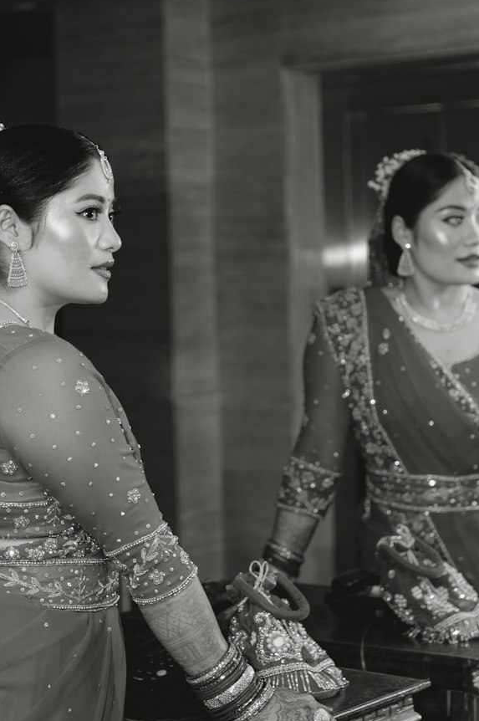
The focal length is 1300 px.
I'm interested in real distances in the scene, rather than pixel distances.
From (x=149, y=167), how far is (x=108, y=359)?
1.22ft

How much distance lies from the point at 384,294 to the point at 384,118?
1.05ft

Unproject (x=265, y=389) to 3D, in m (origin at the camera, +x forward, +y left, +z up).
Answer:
(2.40, -0.05, -0.05)

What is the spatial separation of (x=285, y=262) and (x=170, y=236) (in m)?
0.24

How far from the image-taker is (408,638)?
2194 mm

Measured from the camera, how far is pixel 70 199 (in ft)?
6.27

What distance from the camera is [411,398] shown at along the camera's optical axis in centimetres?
232

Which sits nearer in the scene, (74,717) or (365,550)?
(74,717)

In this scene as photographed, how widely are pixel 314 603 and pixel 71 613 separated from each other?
24.4 inches

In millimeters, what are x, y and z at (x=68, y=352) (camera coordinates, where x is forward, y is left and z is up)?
(1802, 237, 11)

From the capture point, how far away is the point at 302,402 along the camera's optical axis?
2387mm

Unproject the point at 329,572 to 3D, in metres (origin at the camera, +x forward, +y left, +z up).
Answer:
(2.36, -0.16, -0.38)

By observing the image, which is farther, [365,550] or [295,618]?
[365,550]

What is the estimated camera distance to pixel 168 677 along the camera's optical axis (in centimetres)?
207

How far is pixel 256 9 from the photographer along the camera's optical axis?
2327 millimetres

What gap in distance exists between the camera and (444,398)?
2.28 m

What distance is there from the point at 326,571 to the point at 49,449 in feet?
2.58

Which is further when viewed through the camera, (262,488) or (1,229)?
(262,488)

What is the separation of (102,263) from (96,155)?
16 cm

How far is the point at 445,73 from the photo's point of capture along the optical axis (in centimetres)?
210

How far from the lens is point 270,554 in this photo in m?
2.38
